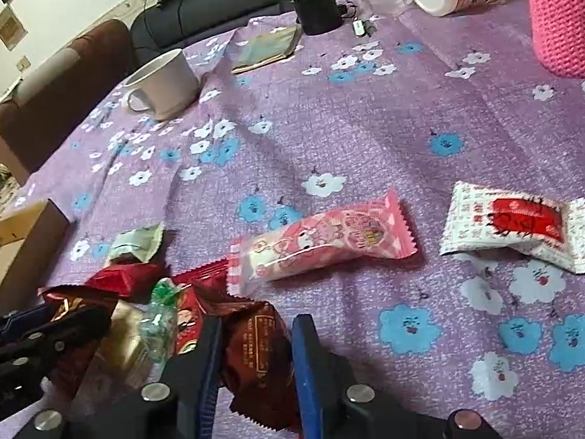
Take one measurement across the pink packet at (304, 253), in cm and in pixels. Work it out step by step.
Physical span ≈ 9.3 cm
Endpoints: (228, 277), (407, 221)
Apparent span = √((407 − 228)² + (277 − 221)²) = 188 px
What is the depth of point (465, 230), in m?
0.134
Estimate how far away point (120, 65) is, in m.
1.599
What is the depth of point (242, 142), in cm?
26.7
